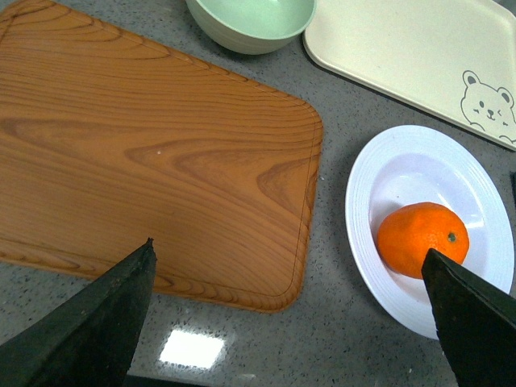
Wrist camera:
Operator: How far to the side of the end effector does the wooden board located at (x=133, y=140) lie? No need to be exact.
Robot: I'd say 11 centimetres to the left.
Operator: How far to the side of the end effector does the plate located at (x=411, y=164) lie? No need to be exact.
Robot: I'd say 16 centimetres to the right.
Operator: How far to the side of the end effector does the orange lie? No need to be exact.
Robot: I'd say 13 centimetres to the right.
Operator: Would moving the gripper 10 centimetres in its pointing direction leave it still before the orange? Yes or no?
Robot: yes
Operator: From where this photo was taken, how far away is the wooden board located at (x=133, y=140)? No need to be exact.
Robot: Roughly 27 centimetres from the viewpoint.
Operator: how far do the fingers have to go forward to get to the plate located at (x=411, y=164)
No need to be exact.
Robot: Still 25 centimetres.
